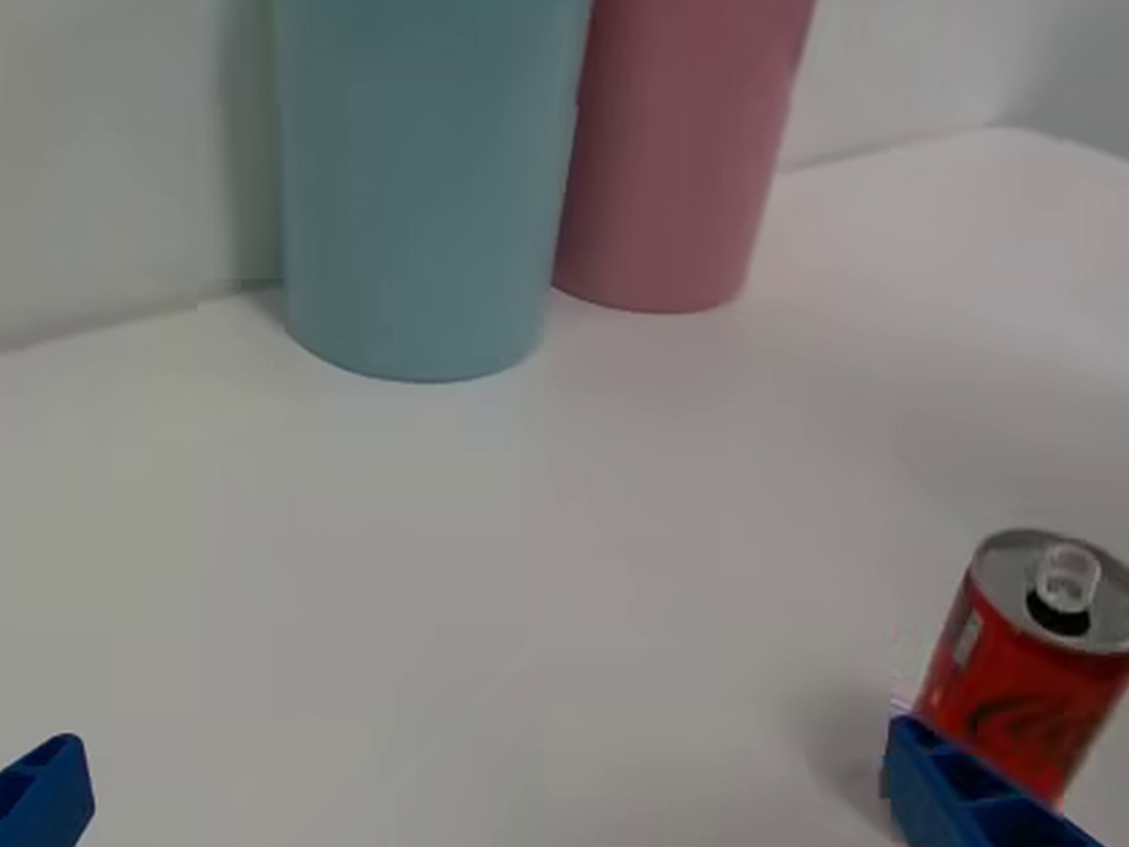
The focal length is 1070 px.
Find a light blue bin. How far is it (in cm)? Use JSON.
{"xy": [426, 82], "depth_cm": 47.1}
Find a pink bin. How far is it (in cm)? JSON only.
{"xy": [697, 28], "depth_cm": 55.6}
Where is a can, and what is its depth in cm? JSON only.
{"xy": [1030, 653], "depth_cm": 29.2}
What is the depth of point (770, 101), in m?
0.600
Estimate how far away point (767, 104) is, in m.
0.599
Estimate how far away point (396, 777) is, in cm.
34.9
